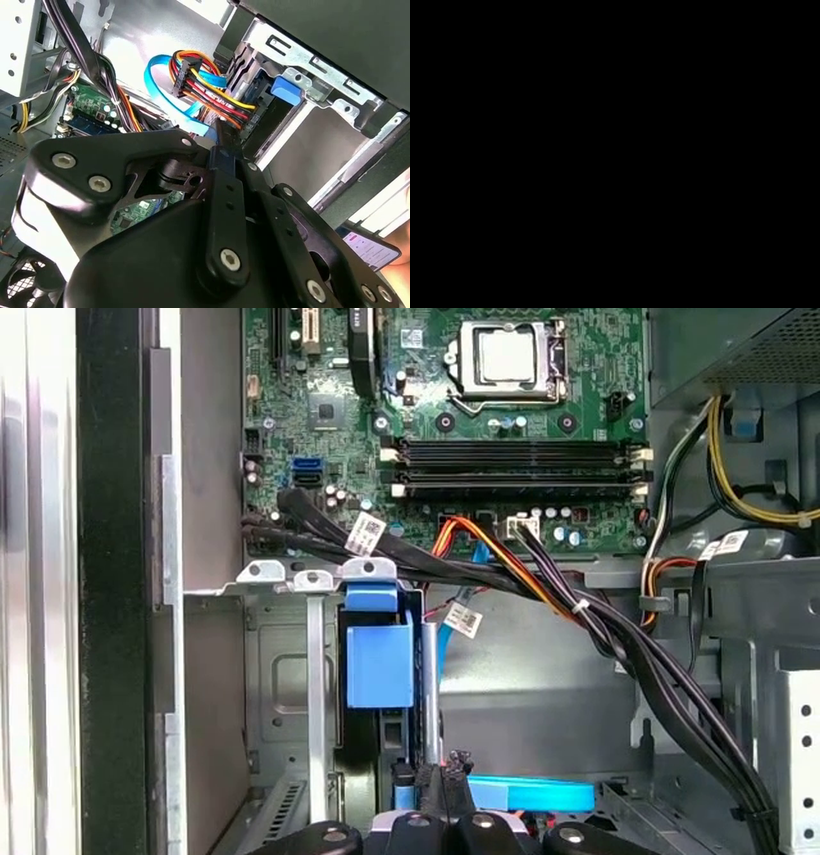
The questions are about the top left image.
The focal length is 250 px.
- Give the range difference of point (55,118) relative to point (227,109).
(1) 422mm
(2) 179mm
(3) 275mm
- 2
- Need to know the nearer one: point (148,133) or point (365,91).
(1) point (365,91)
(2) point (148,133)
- 2
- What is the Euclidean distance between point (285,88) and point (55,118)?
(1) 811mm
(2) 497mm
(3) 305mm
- 3
